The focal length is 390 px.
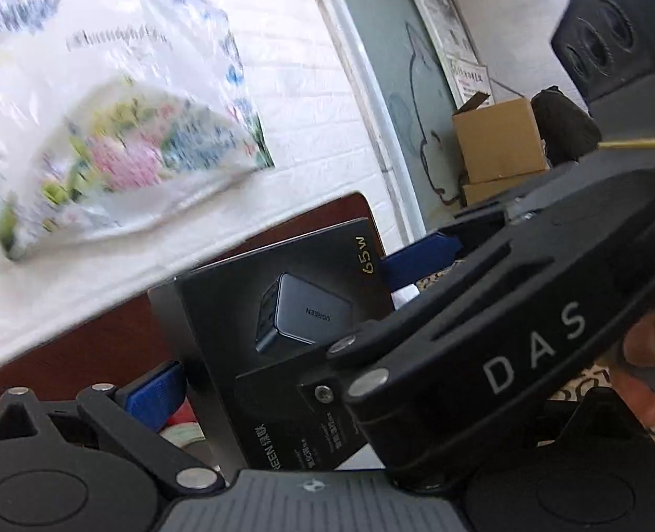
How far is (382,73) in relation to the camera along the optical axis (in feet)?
3.63

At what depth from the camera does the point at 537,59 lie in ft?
7.17

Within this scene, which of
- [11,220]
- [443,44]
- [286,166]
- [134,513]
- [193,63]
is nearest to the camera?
[134,513]

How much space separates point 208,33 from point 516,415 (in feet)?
2.11

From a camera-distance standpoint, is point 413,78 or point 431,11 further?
point 431,11

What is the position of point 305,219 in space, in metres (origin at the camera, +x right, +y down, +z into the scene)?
(-0.036, -0.078, 0.654)

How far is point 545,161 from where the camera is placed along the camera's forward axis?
127.2cm

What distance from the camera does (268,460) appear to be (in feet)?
0.40

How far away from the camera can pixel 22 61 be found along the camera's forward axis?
0.947 ft

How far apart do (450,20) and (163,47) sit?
2358mm

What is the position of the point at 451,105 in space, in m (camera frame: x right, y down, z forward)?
(0.571, -0.736, 1.638)

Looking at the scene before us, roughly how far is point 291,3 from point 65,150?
72.0 centimetres

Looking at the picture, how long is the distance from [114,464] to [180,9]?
0.63 metres

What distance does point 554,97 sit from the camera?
1633 millimetres

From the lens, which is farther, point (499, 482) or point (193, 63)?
point (193, 63)

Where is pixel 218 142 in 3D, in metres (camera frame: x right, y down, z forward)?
(-0.148, -0.170, 0.506)

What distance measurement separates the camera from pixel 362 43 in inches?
38.27

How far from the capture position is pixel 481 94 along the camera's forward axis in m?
1.39

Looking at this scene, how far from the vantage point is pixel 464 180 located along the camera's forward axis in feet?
4.83

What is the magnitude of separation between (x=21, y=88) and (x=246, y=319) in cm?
39.3

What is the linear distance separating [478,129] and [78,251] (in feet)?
4.49

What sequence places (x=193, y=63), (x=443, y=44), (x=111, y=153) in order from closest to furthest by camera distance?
1. (x=111, y=153)
2. (x=193, y=63)
3. (x=443, y=44)
